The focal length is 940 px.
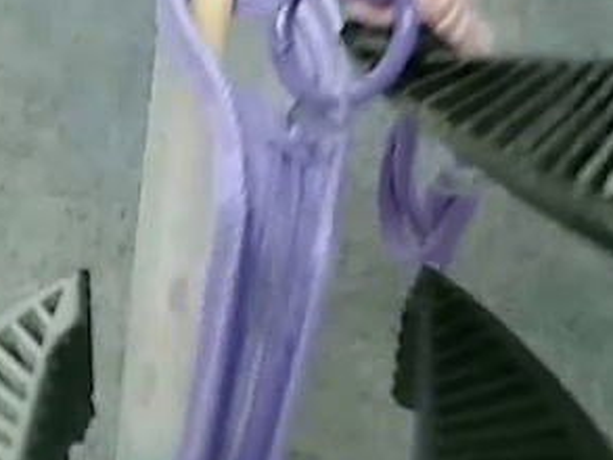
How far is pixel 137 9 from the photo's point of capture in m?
0.490

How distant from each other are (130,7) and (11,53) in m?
0.074

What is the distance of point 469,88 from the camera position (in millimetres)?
127

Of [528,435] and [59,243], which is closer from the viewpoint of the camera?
[528,435]

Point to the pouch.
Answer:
(224,333)

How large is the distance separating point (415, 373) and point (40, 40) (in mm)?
392

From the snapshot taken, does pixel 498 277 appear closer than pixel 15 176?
No

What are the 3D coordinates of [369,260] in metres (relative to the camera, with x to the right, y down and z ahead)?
(0.028, 0.013, 0.434)

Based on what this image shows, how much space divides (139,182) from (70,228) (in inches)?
1.60

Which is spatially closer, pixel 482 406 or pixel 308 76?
pixel 482 406

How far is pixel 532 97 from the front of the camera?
0.121 meters

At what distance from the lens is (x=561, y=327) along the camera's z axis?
441 mm

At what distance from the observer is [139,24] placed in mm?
484

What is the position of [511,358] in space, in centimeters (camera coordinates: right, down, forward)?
(2.3, 1.4, 11.3)

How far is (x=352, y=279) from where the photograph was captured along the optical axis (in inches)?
16.75

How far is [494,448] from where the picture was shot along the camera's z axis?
0.325 ft

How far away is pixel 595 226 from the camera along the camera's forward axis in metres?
0.109

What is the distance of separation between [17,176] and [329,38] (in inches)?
11.62
